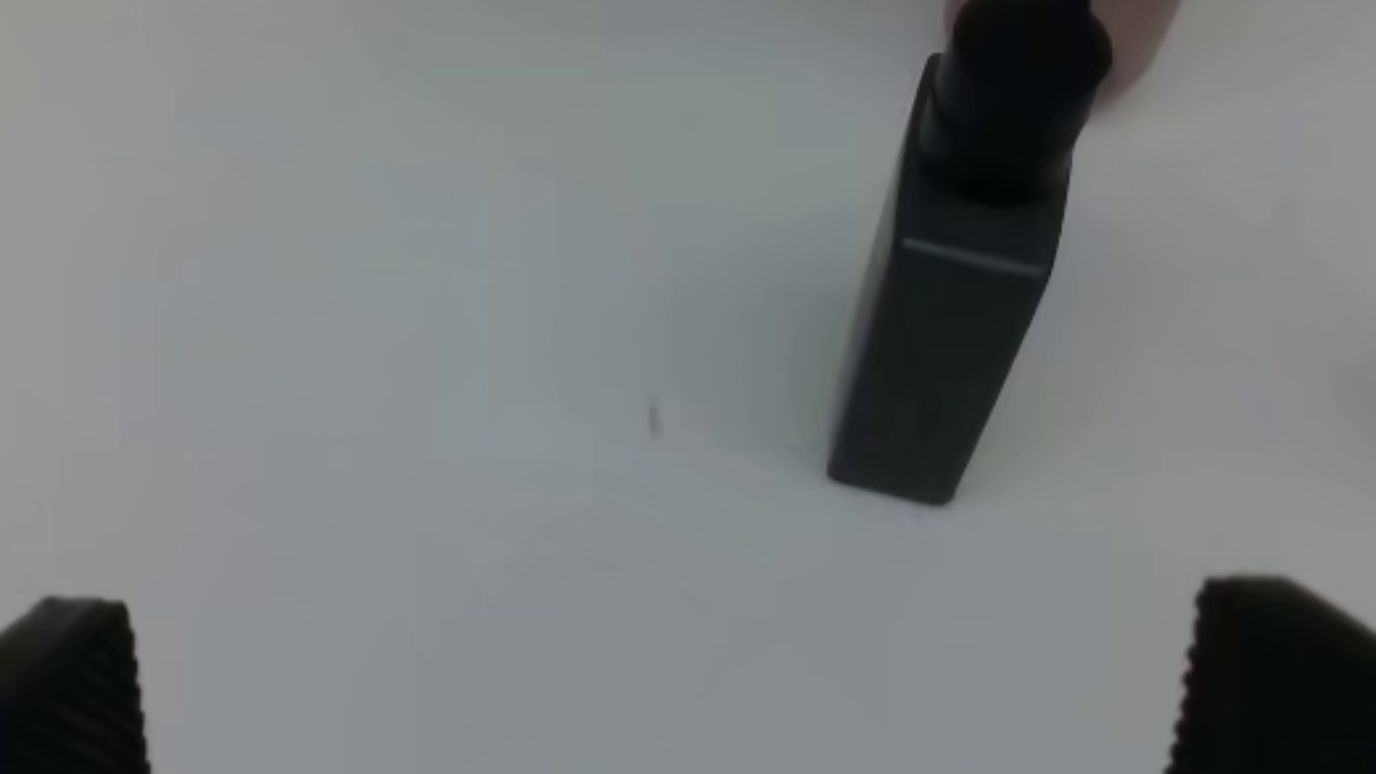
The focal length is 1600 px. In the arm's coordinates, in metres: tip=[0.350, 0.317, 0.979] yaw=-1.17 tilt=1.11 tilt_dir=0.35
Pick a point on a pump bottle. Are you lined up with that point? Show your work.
Pump bottle: at (962, 268)
Spot straight below the gripper: below the image
Error right in the image ≈ 0.083 m
Error up in the image ≈ 0.152 m
Image right, in the arm's axes = (cos(yaw), sin(yaw)) = (cos(-1.17), sin(-1.17)) = (0.390, -0.921)
Image up, in the arm's axes = (-sin(yaw), cos(yaw)) = (0.921, 0.390)
Move = error right · image right + error up · image up = 0.083 · (0.390, -0.921) + 0.152 · (0.921, 0.390) = (0.172, -0.017) m
New position = tip + move = (0.350, 0.317) + (0.172, -0.017) = (0.522, 0.300) m
Distance to move = √(0.172² + (-0.017)²) = 0.173 m
Lined up (within 0.02 m)? 0.173 ≥ 0.02, so no
